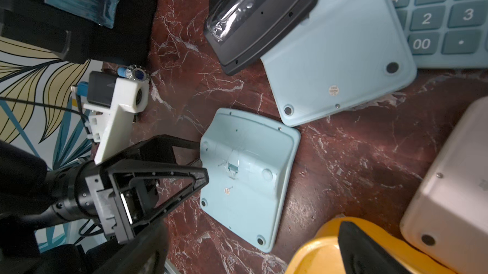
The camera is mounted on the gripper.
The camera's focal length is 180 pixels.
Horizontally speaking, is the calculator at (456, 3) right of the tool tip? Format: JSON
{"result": true}
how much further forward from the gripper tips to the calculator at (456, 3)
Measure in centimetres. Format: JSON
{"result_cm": 9.2}
